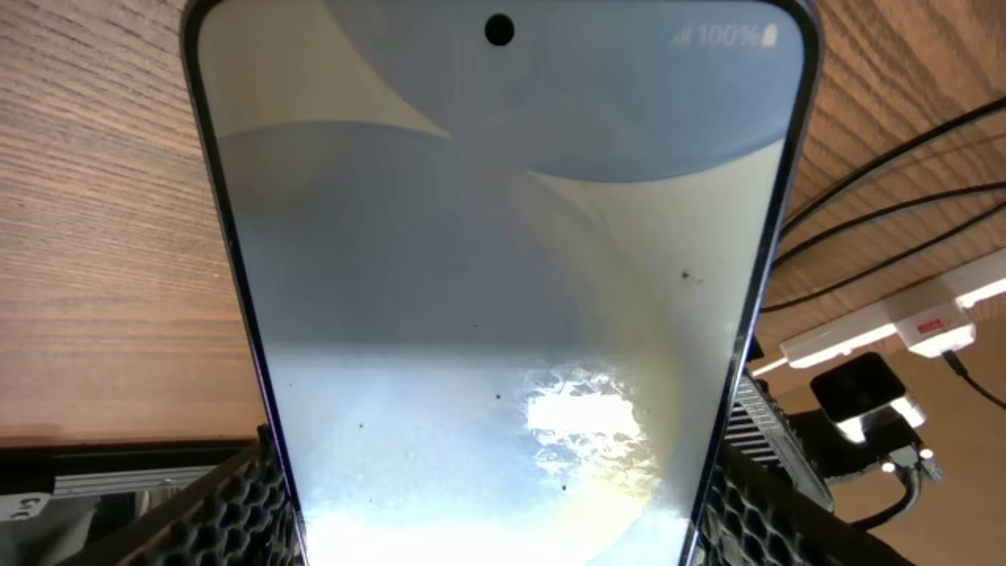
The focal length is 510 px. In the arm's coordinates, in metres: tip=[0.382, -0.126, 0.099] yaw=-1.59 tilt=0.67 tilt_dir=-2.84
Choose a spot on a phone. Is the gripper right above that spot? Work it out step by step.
Phone: pixel (500, 165)
Going straight down, the gripper lands at: (499, 464)
Offset right in the picture: about 0.007 m
Offset up in the picture: about 0.049 m
Picture right, in the arm's axes = (cos(yaw), sin(yaw)) = (cos(-1.59), sin(-1.59)) = (-0.019, -1.000)
Picture up, in the arm's axes = (-sin(yaw), cos(yaw)) = (1.000, -0.019)
Move = offset right * picture right + offset up * picture up = 0.007 * (-0.019, -1.000) + 0.049 * (1.000, -0.019) = (0.049, -0.008) m
Target = tip + move = (0.382, -0.126) + (0.049, -0.008) = (0.431, -0.134) m
Distance to move = sqrt(0.049^2 + (-0.008)^2) = 0.050 m
Lined up (within 0.02 m)? 0.050 >= 0.02, so no
